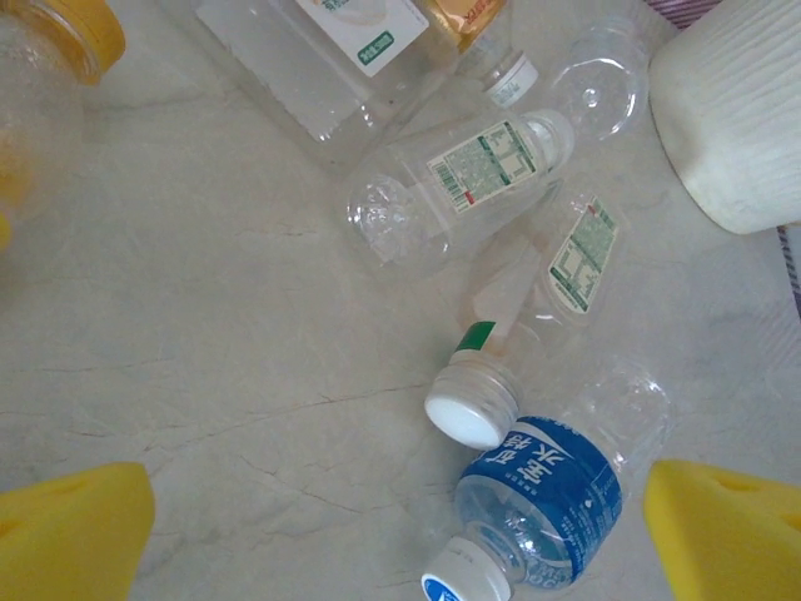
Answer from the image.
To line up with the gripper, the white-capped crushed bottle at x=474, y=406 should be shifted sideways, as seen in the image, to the left.
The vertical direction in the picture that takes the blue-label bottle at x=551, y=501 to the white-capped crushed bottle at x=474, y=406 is up.
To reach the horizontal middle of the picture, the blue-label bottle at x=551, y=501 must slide left.
